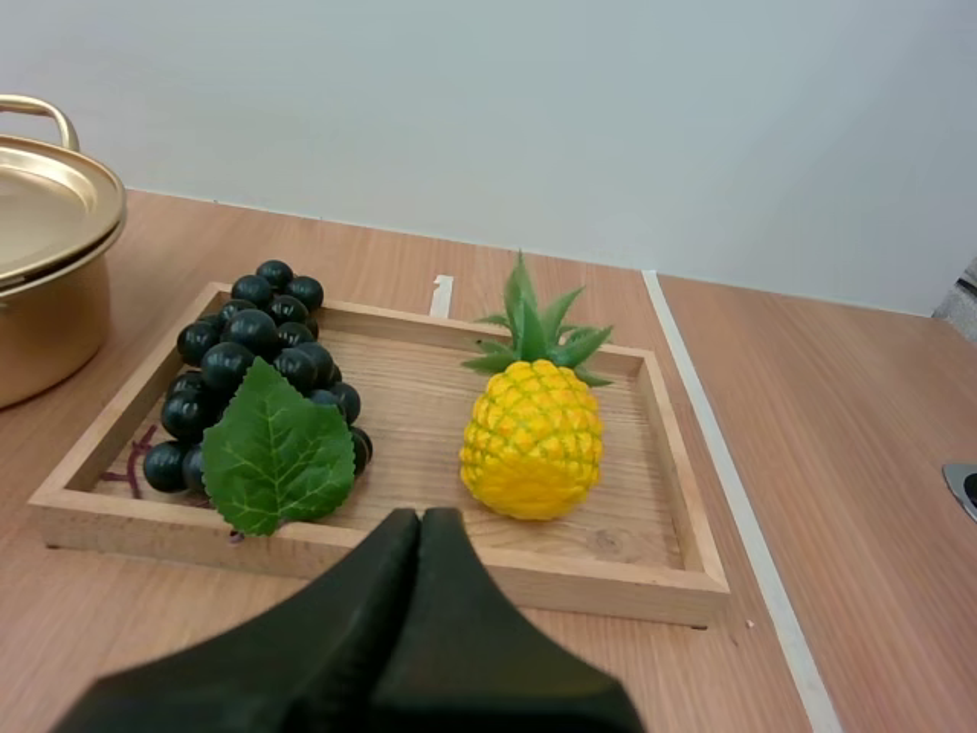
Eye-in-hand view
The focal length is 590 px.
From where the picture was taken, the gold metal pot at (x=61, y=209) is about 0.280 metres away.
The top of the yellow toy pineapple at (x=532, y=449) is 0.066 metres above the tabletop.
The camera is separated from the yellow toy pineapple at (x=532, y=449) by 0.223 metres.
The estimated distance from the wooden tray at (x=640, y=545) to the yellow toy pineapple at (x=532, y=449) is 0.077 metres.
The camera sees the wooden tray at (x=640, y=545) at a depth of 0.259 metres.
